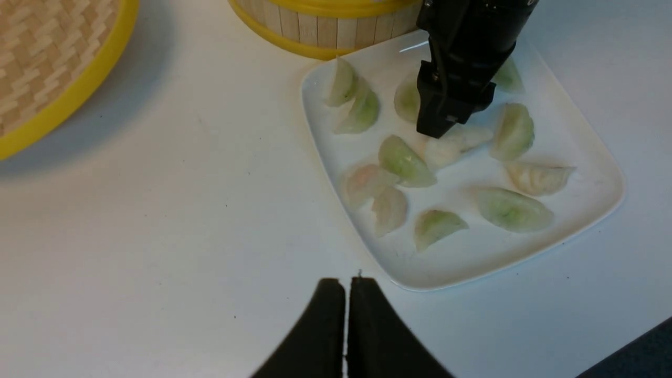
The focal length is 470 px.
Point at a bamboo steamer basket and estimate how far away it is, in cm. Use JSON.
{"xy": [321, 29], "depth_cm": 43.0}
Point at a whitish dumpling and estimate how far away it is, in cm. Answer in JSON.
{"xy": [537, 180], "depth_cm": 40.5}
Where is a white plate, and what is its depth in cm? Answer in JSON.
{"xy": [481, 250], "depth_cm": 39.3}
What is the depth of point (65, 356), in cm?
35.6
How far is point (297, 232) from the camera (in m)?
0.398
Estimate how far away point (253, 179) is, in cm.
41.6
